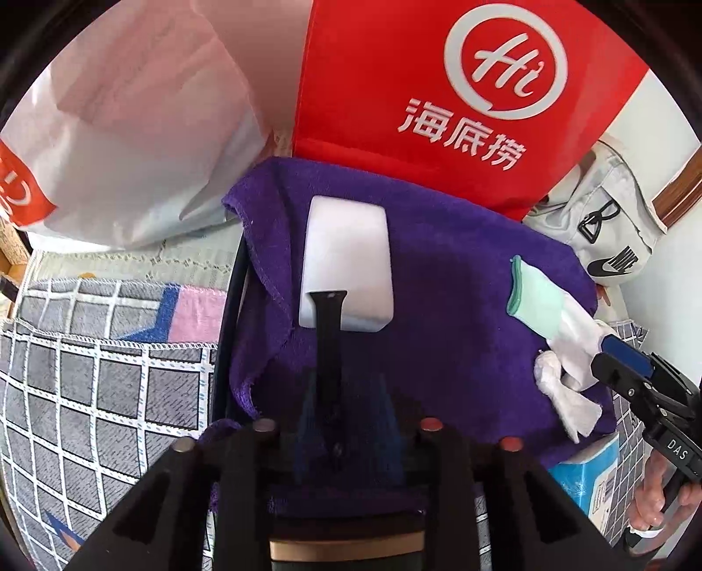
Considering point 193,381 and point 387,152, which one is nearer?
point 193,381

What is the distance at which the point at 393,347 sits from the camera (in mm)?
168

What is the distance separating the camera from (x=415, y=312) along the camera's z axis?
18.2 centimetres

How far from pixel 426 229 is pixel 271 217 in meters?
0.120

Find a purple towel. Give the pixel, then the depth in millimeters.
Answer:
(461, 272), 205 millimeters

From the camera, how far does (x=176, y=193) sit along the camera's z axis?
0.409 ft

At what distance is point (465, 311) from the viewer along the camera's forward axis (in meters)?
0.192

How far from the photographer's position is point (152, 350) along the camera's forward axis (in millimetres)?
133

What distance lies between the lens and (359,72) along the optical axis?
0.366 feet

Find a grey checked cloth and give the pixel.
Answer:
[88, 374]

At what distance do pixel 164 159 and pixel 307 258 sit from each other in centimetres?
9.8

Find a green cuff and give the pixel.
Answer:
[540,303]

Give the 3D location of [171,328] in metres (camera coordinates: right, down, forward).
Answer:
(-0.109, 0.015, 0.142)

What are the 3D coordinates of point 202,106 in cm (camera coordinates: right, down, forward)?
(-7.5, -10.3, 9.6)

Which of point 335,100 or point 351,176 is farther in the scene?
point 351,176

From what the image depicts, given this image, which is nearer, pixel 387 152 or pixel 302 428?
pixel 302 428

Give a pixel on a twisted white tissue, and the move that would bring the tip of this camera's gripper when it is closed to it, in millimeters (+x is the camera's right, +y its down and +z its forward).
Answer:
(562,391), offset (184, 39, 36)

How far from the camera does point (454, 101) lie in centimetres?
12.1

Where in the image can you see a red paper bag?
(461, 97)

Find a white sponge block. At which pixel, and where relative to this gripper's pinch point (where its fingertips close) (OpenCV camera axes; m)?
[347, 259], offset (0.000, -0.060, 0.018)

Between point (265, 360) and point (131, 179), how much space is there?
0.122 meters

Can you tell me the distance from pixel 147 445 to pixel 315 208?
18.1 centimetres

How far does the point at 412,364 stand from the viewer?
6.56 inches
